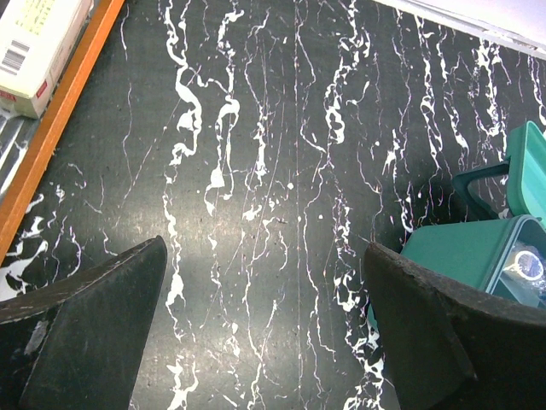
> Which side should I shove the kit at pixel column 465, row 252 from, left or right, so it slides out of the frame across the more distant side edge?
right
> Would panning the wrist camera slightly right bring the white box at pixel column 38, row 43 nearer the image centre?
no
